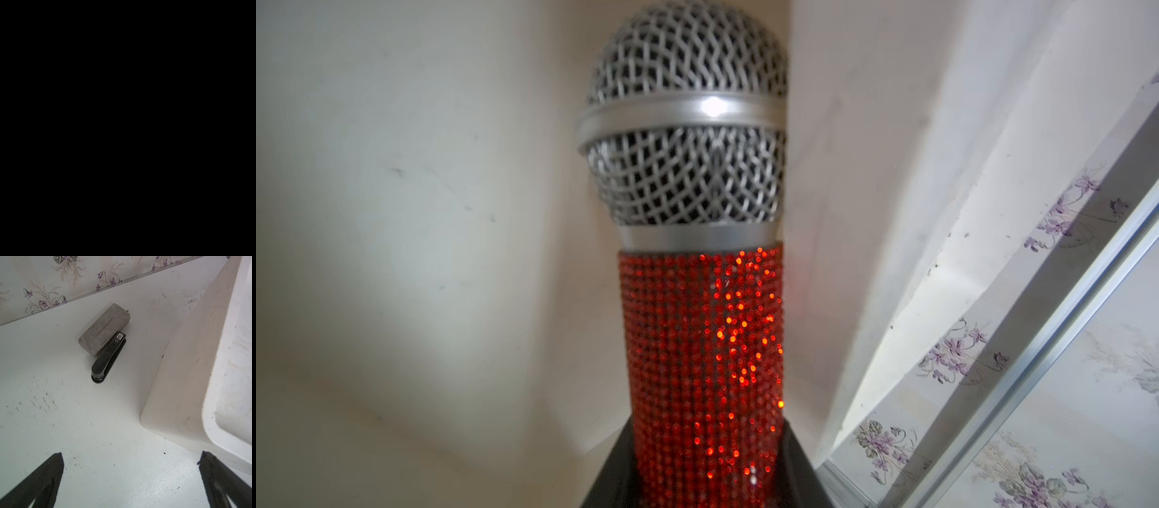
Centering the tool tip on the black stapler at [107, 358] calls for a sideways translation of 6.2 cm to the left.
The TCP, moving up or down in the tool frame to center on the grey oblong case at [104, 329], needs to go 2.8 cm up.
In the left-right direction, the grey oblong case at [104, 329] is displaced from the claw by 7.9 cm to the left.
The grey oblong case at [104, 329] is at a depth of 40.1 cm.
